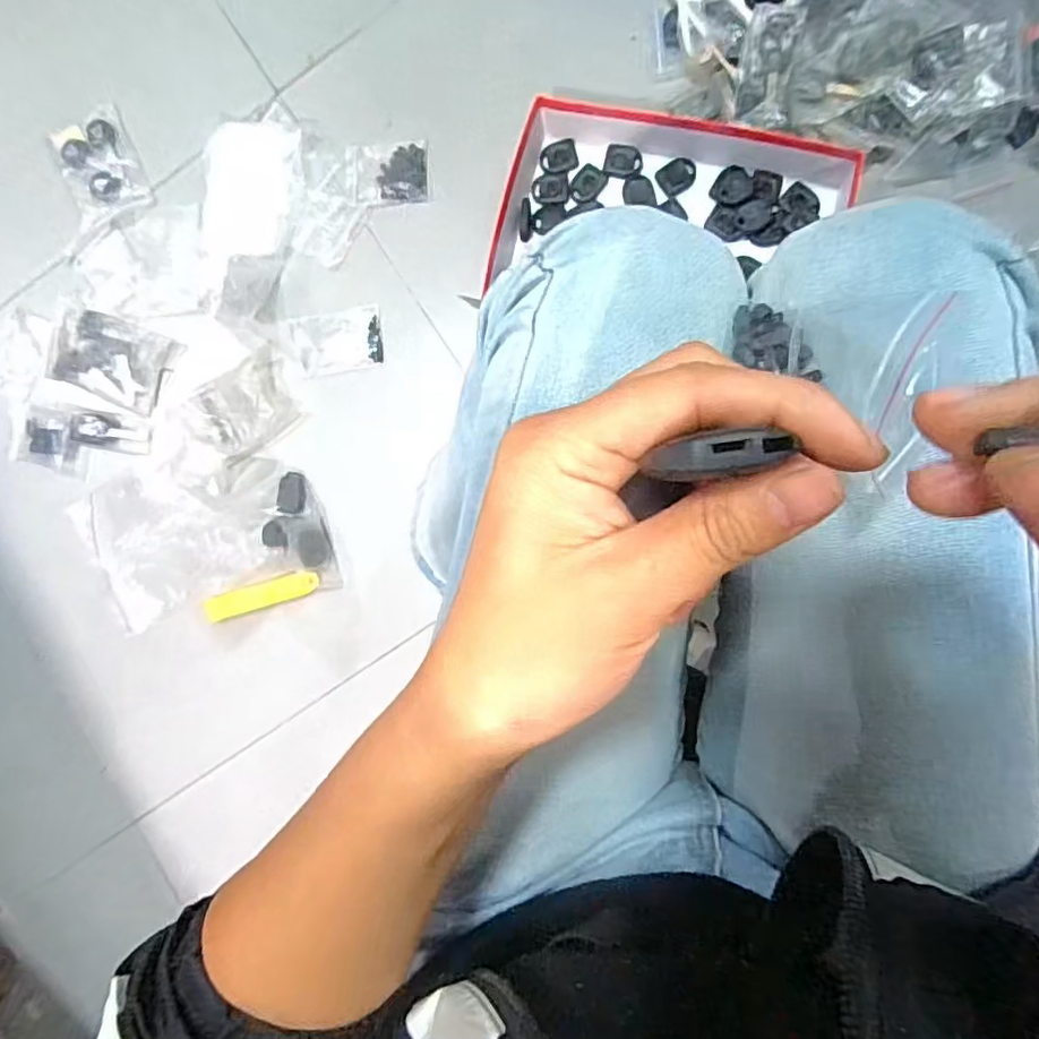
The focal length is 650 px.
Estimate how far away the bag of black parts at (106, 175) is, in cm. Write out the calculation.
Edges: (89, 114), (129, 211)
Real span: about 12.0 cm
Apparent span = sqrt((129 - 89)^2 + (211 - 114)^2) = 105 px
Distance from the camera = focal length * real span / apparent span = 650 * 12.0 / 105 = 74.3 cm
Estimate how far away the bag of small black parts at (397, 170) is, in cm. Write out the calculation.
Edges: (356, 174), (428, 174)
Real span: about 7.8 cm
Apparent span = 428 - 356 = 72 px
Distance from the camera = focal length * real span / apparent span = 650 * 7.8 / 72 = 70.4 cm
